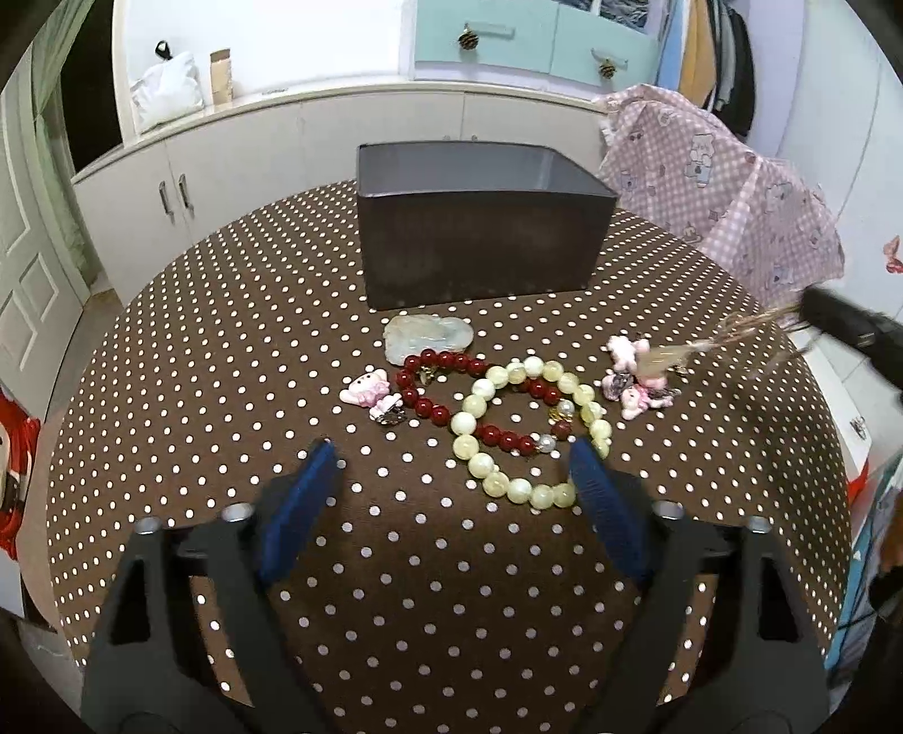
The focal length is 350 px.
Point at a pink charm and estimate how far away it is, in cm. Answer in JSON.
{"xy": [371, 385], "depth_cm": 14.6}
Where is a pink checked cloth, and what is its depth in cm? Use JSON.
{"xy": [678, 169], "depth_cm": 62.3}
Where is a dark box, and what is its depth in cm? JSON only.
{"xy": [456, 220], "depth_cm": 15.7}
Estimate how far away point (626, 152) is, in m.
0.761
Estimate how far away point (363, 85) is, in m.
0.596
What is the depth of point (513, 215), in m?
0.162
